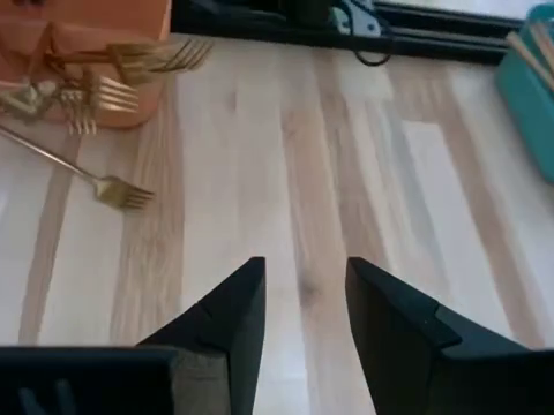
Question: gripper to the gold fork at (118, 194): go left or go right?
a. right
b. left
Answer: b

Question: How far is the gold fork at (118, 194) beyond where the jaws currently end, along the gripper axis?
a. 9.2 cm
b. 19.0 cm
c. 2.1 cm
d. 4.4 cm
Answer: b

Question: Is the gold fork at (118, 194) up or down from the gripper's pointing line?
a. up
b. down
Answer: b

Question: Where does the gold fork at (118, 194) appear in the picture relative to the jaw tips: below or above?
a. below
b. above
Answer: b

